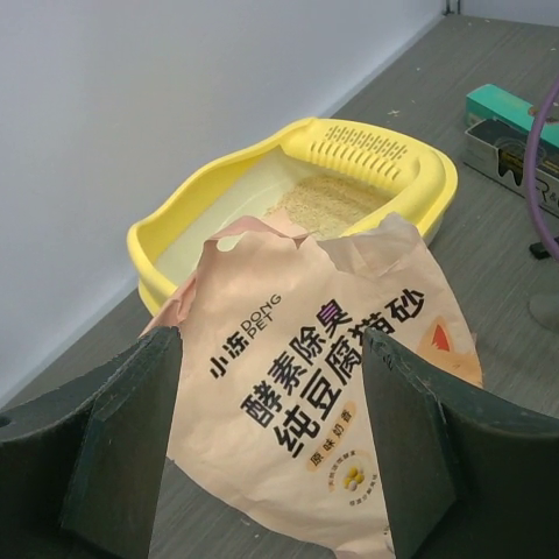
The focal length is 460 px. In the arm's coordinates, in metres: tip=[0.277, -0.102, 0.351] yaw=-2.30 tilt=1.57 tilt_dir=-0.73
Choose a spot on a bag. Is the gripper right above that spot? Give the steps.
Bag: at (275, 309)
Going straight down, the gripper lands at: (400, 533)
Error right in the image ≈ -0.037 m
Error up in the image ≈ 0.097 m
Image right, in the arm's axes = (cos(yaw), sin(yaw)) = (cos(-2.30), sin(-2.30)) = (-0.666, -0.746)
Image up, in the arm's axes = (-sin(yaw), cos(yaw)) = (0.746, -0.666)
Move = error right · image right + error up · image up = -0.037 · (-0.666, -0.746) + 0.097 · (0.746, -0.666) = (0.097, -0.037) m
Goal = tip + move = (0.277, -0.102) + (0.097, -0.037) = (0.374, -0.139) m
Length of the move = √(0.097² + (-0.037)²) = 0.104 m
Lined up (within 0.02 m)? 0.104 ≥ 0.02, so no
